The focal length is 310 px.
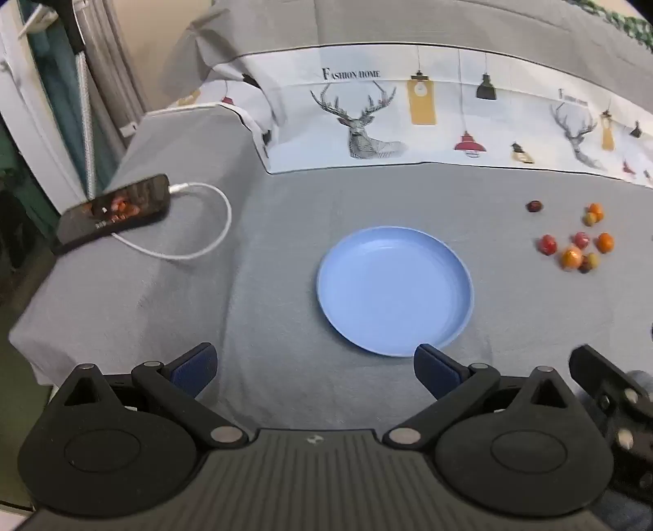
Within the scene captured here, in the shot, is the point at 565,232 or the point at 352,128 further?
the point at 352,128

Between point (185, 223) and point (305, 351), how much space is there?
0.668ft

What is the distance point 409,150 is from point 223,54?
18.85 inches

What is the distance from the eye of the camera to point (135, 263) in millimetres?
264

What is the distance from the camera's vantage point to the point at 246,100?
519mm

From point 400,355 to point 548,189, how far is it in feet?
1.666

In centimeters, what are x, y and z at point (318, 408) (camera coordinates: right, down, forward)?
(0.0, 15.0, 31.1)

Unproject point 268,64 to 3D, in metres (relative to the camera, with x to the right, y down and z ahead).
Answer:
(-0.107, -0.447, 0.537)

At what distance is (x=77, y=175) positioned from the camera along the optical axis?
69.4 centimetres

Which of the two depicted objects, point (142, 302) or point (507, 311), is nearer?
point (142, 302)

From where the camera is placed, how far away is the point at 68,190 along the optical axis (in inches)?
29.09

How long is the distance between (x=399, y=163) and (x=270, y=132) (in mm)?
276

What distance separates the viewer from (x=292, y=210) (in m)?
0.512

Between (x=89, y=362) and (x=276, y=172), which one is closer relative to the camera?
(x=89, y=362)

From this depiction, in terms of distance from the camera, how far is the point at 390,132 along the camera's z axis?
0.606 m

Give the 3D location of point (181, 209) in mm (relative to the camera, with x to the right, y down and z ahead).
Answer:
(-156, -72, 316)

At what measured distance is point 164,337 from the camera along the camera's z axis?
0.254 meters

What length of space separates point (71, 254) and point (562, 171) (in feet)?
3.056

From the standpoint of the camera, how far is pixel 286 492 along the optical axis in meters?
0.043

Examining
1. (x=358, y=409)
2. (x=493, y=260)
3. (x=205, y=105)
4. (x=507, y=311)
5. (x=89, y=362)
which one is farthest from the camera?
(x=205, y=105)

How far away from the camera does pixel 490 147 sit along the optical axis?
0.575m

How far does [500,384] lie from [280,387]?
11.15 inches

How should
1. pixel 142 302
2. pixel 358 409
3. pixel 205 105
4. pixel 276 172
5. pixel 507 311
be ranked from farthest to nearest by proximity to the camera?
pixel 276 172 > pixel 205 105 > pixel 507 311 > pixel 358 409 > pixel 142 302
